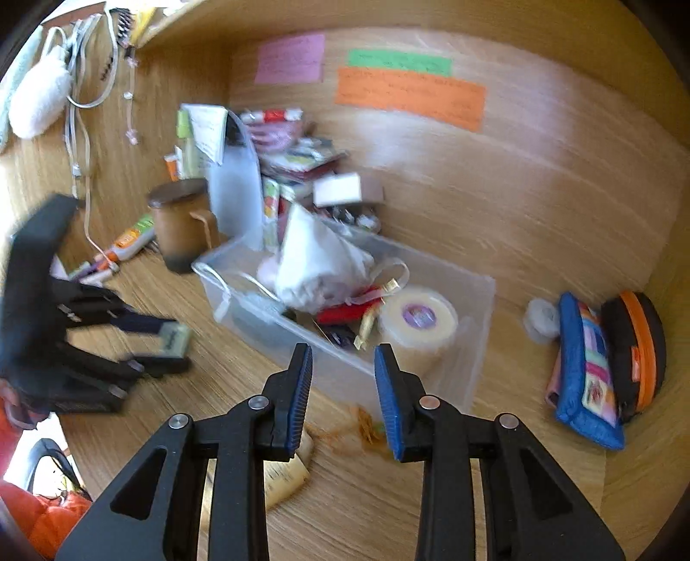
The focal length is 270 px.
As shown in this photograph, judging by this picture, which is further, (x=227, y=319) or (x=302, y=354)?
(x=227, y=319)

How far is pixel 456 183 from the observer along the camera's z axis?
30.5 cm

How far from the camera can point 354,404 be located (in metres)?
0.206

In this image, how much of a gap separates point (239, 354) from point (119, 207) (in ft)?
1.180

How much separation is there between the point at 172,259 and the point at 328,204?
22.7cm

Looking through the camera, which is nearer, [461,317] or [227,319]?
[227,319]

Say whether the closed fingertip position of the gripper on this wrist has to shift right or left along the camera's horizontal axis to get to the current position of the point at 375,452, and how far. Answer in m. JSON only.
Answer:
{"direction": "right", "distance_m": 0.027}

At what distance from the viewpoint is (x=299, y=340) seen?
0.187m

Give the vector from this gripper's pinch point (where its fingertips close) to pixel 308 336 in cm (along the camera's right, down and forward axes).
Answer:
(-2.3, -0.4, 4.9)

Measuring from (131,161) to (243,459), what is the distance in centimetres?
49.2

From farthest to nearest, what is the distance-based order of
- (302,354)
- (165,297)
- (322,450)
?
(165,297), (322,450), (302,354)

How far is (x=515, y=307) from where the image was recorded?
0.331m

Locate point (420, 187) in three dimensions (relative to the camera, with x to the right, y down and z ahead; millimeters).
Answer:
(109, -138, 336)

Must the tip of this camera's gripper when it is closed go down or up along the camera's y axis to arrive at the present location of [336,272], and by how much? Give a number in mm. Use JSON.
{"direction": "up", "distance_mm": 50}

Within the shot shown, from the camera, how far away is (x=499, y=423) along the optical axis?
0.204 feet

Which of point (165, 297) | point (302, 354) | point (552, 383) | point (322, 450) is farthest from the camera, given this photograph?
point (165, 297)

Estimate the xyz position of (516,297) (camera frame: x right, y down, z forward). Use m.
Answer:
(0.257, 0.014, 0.328)

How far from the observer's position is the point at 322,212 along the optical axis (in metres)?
0.352

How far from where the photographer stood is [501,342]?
0.918 feet

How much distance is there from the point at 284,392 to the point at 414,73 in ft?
1.202

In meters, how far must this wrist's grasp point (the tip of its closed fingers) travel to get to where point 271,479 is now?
0.102

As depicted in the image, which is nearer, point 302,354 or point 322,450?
point 302,354

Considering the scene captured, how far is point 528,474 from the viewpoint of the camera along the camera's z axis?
0.145ft

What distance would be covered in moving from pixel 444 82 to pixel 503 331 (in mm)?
324

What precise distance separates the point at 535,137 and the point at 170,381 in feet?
1.561

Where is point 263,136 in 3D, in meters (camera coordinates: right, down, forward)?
(-0.107, -0.210, 0.317)

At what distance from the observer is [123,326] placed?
0.526ft
